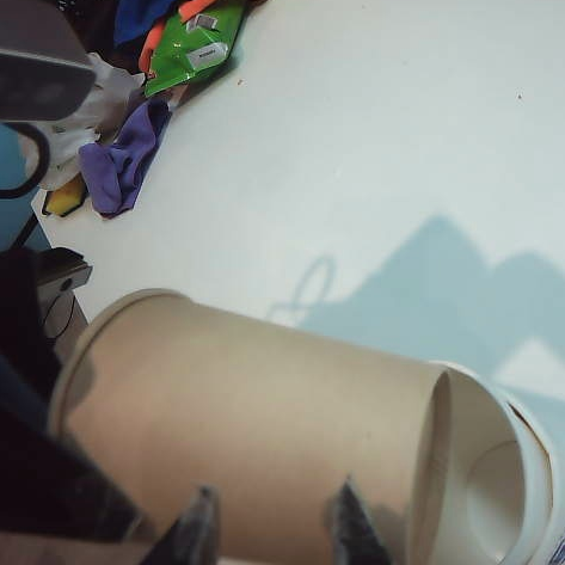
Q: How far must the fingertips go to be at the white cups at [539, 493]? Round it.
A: 4 inches
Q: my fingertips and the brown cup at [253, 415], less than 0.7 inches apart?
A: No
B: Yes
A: A
